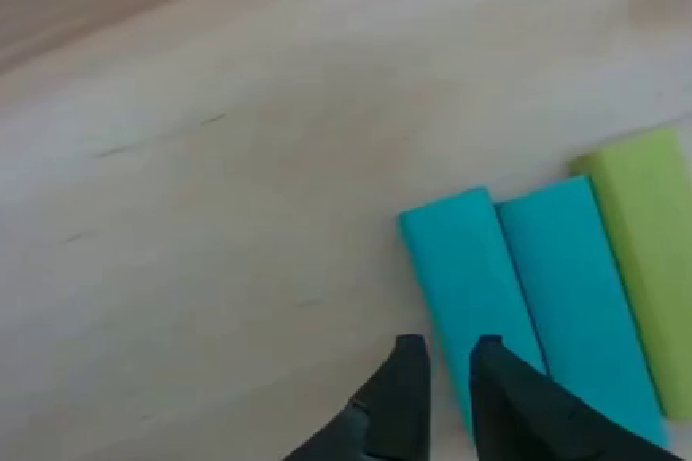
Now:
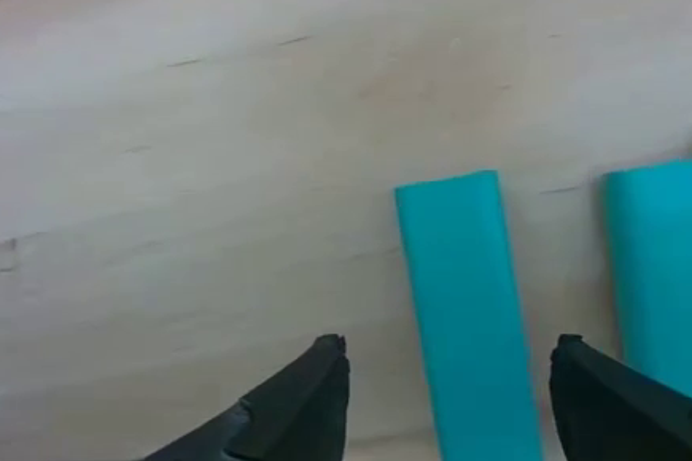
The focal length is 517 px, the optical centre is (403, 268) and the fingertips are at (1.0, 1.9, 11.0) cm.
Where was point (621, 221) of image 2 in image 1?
[515, 243]
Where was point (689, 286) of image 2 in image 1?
[581, 290]
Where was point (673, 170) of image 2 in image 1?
[549, 194]
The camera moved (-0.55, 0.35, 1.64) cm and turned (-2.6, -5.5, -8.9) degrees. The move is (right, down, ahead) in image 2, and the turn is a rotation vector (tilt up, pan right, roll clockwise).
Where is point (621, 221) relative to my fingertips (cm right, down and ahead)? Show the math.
In image 1: (515, 243)
Lens distortion: small
With the camera's turn undone = (515, 243) rotated by (2.6, 5.5, 8.9) degrees = (573, 241)
Parallax in x = 573 - 621 = -48 px
Pixels from centre = 573 - 403 = 170 px
Depth = (focal length · move right - pixels from centre · move ahead) / parallax = (517 · (-0.55) - 170 · 1.64) / (-48) = (-284.35 - 278.8) / (-48) = -563.15 / (-48) = 11.7 cm
Right of the camera = (x - centre x) · depth / focal length = (621 - 403) · 11.7 / 517 = 4.9 cm
Down from the camera = (y - centre y) · depth / focal length = (221 - 268) · 11.7 / 517 = -1.1 cm
Offset = (right, down, depth) - fingertips = (4.9, -1.1, 11.7) - (1.0, 1.9, 11.0) = (3.9, -3.0, 0.7) cm
Is that point where the fingertips would close? no
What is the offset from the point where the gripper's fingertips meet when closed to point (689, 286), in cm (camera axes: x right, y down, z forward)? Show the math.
In image 1: (581, 290)
Lens distortion: small
With the camera's turn undone = (581, 290) rotated by (2.6, 5.5, 8.9) degrees = (634, 299)
Parallax in x = 634 - 689 = -55 px
Pixels from centre = 634 - 403 = 231 px
Depth = (focal length · move right - pixels from centre · move ahead) / parallax = (517 · (-0.55) - 231 · 1.64) / (-55) = (-284.35 - 378.84) / (-55) = -663.19 / (-55) = 12.1 cm
Right of the camera = (x - centre x) · depth / focal length = (689 - 403) · 12.1 / 517 = 6.7 cm
Down from the camera = (y - centre y) · depth / focal length = (286 - 268) · 12.1 / 517 = 0.4 cm
Offset = (right, down, depth) - fingertips = (6.7, 0.4, 12.1) - (1.0, 1.9, 11.0) = (5.7, -1.5, 1.1) cm
Is that point where the fingertips would close? no
